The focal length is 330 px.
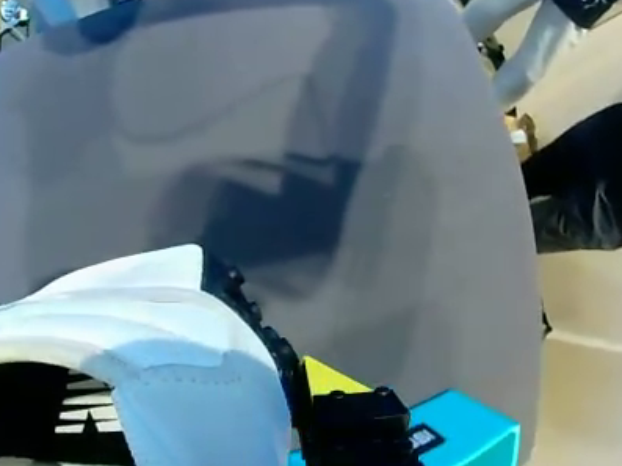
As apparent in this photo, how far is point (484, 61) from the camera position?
1494 millimetres

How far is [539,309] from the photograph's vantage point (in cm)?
48.3

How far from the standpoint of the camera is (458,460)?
26.4 cm

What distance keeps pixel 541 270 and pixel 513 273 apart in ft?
3.672

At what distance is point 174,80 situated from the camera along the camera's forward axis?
346 mm

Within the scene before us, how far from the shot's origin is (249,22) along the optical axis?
14.79 inches

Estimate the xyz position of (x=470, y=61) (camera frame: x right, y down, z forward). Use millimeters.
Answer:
(287, -294, 476)

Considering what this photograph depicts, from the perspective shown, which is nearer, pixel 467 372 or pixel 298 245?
pixel 298 245

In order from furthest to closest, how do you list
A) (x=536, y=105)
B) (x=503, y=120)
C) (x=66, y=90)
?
1. (x=536, y=105)
2. (x=503, y=120)
3. (x=66, y=90)

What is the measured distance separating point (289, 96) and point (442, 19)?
352 millimetres

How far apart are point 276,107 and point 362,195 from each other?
0.487 ft

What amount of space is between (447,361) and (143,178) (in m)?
0.461

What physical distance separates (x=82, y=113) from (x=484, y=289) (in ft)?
1.961

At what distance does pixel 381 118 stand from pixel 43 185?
17.22 inches

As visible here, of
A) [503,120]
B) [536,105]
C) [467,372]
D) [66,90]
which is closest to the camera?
[66,90]

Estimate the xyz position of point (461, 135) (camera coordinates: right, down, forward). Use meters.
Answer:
(0.230, -0.145, 0.450)

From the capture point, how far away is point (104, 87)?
32.2 centimetres

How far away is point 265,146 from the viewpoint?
0.371 meters

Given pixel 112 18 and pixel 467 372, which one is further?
pixel 467 372

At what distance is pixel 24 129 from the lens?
0.948 feet

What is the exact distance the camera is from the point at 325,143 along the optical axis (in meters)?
0.390

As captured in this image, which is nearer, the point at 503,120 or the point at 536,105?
the point at 503,120

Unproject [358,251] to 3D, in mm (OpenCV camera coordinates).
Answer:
(56, 22, 391)
